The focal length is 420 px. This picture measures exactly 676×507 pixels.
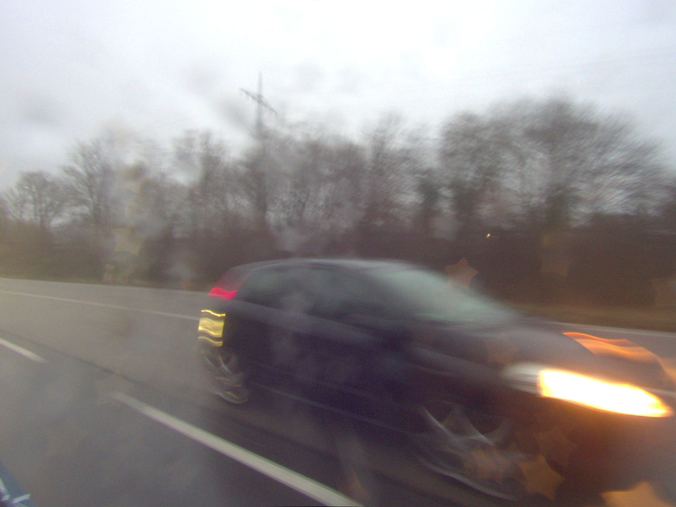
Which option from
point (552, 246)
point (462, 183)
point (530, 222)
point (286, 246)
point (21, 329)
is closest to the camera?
point (21, 329)

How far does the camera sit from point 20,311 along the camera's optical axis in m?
11.8

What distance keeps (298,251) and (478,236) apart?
813 centimetres

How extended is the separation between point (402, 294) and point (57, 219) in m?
77.7

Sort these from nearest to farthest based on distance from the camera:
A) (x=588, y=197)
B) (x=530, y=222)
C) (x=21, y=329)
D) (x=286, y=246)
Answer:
(x=21, y=329)
(x=530, y=222)
(x=588, y=197)
(x=286, y=246)

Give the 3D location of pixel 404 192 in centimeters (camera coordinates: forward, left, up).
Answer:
(2201, -347, 310)

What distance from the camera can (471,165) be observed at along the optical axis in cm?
2824

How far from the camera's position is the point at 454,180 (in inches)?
1125

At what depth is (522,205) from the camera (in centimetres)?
1824

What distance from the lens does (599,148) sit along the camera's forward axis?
27663 mm

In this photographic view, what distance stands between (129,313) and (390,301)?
8941 mm

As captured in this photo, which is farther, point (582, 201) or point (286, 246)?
point (286, 246)

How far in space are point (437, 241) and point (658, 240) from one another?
27.2 feet

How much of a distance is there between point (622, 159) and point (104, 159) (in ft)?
206

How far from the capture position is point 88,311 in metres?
11.3

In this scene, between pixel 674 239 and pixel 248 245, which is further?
pixel 248 245

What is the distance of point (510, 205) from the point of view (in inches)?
727

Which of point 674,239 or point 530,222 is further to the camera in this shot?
point 530,222

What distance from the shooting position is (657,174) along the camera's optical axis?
47.4ft

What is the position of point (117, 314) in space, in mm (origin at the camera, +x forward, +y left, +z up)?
(10641, 5675, -1542)

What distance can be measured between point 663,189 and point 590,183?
3038 millimetres

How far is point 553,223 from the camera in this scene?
56.0 ft

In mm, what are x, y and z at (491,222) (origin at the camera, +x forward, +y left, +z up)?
(17587, -6285, 1235)
